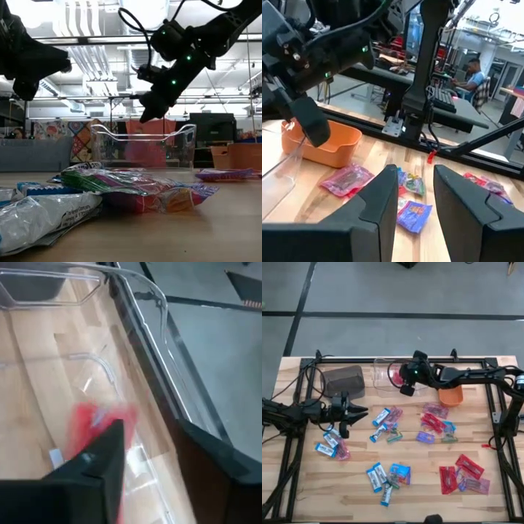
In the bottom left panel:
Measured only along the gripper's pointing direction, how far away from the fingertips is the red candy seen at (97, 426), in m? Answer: 0.102 m
